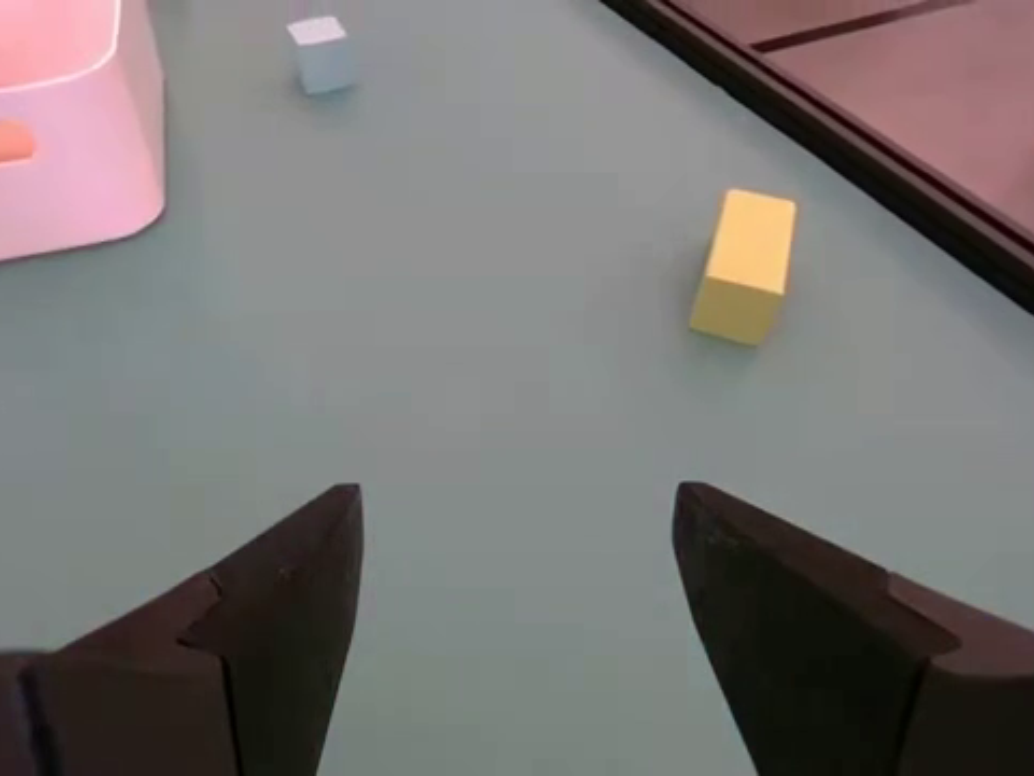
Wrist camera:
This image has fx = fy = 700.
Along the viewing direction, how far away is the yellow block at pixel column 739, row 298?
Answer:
27.1 centimeters or so.
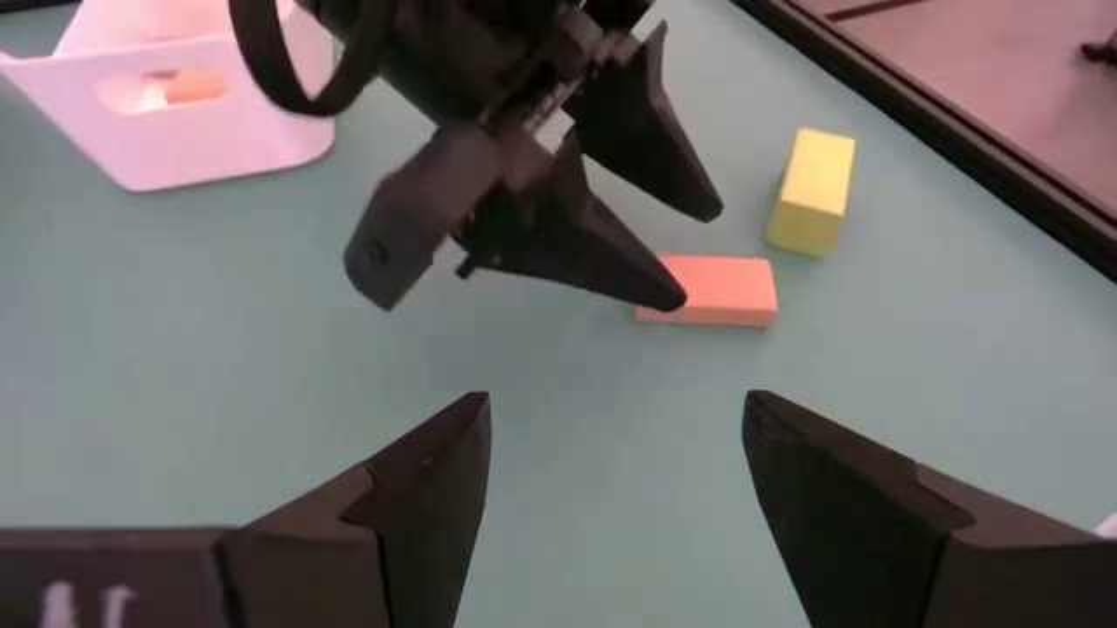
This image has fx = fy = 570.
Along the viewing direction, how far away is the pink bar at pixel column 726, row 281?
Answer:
25.2 centimeters or so.
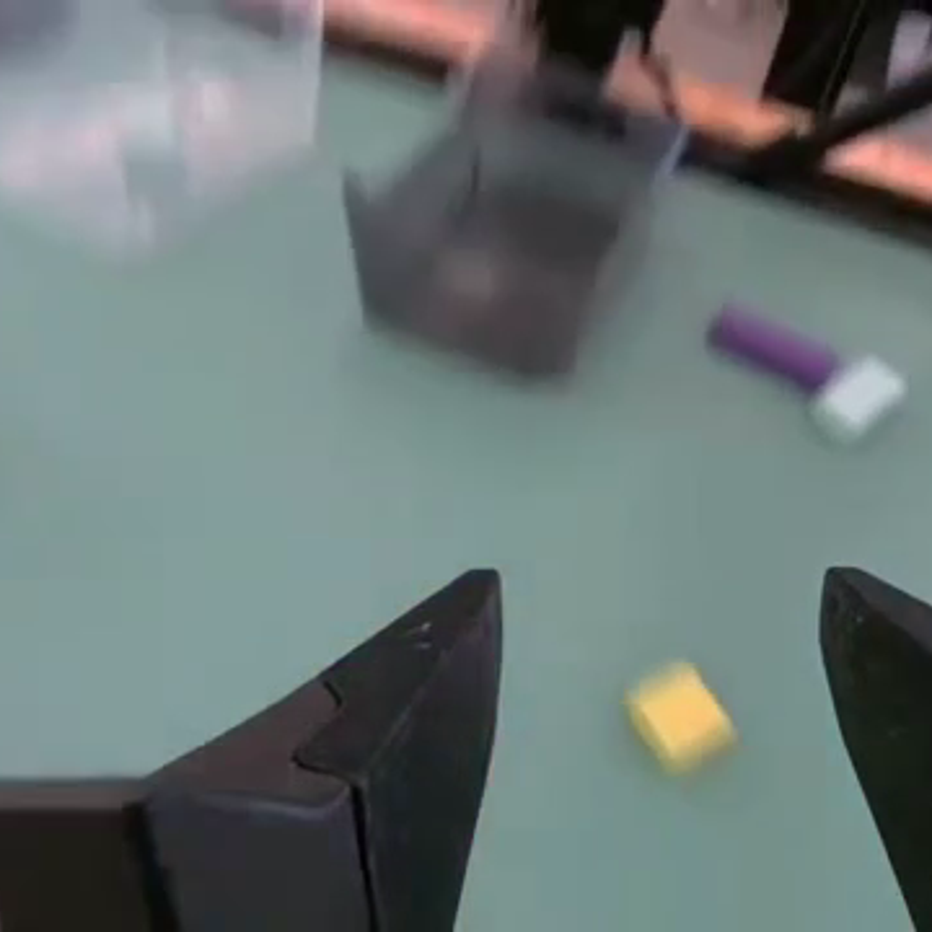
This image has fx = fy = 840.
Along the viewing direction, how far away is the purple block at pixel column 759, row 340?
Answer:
48.5 centimeters or so.
